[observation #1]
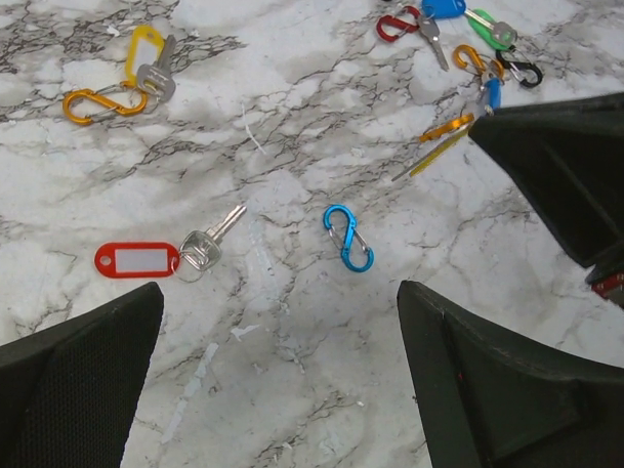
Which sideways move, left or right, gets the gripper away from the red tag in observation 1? right
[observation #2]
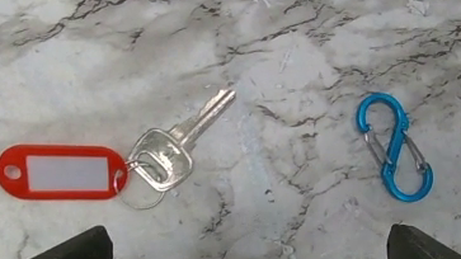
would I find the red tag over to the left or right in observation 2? left
